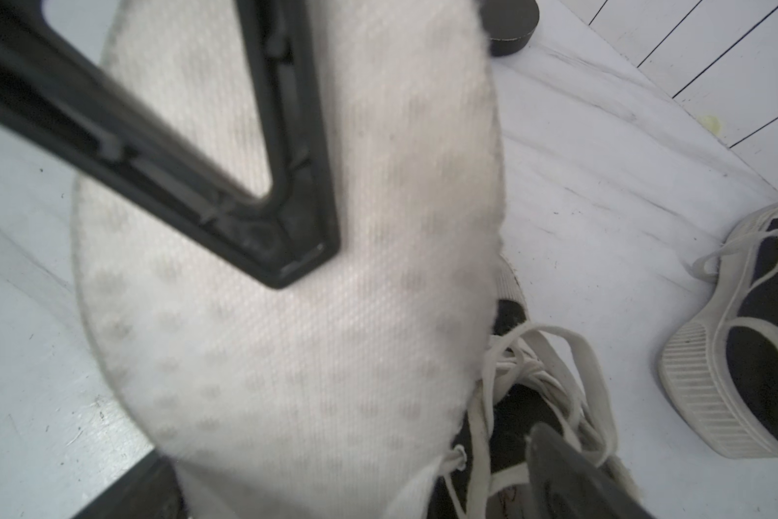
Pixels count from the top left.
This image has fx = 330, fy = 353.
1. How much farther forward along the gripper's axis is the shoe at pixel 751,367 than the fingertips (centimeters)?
About 8.9 cm.
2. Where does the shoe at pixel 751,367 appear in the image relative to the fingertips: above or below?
In the image, the shoe at pixel 751,367 is above the fingertips.
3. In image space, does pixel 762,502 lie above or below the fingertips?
In the picture, pixel 762,502 is below the fingertips.
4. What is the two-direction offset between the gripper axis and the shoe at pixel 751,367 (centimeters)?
It's 23.3 cm right and 5.5 cm down.
